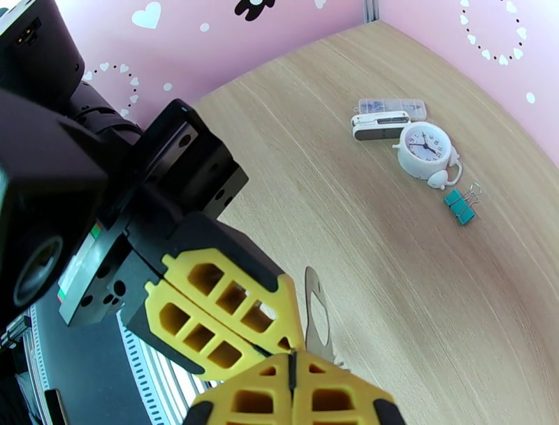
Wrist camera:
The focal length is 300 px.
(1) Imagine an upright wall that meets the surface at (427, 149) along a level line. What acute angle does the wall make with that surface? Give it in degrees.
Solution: 86
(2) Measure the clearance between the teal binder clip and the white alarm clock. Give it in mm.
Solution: 15
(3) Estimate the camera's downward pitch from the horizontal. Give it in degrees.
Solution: 60
